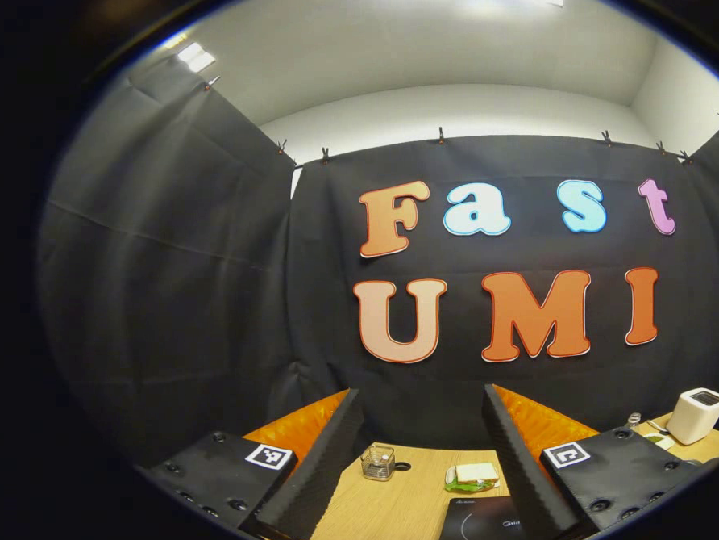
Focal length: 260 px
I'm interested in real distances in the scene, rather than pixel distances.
The segment joining pixel (x=505, y=289) and pixel (x=472, y=342) has a length of 0.216 metres.
The z-distance from the camera to pixel (x=600, y=152) is 0.588 metres.
The distance from the camera to pixel (x=321, y=345) is 0.952 metres.
The camera sees pixel (x=571, y=240) at a depth of 0.618 metres.
The estimated depth of pixel (x=505, y=289) from the camera is 0.689 metres.
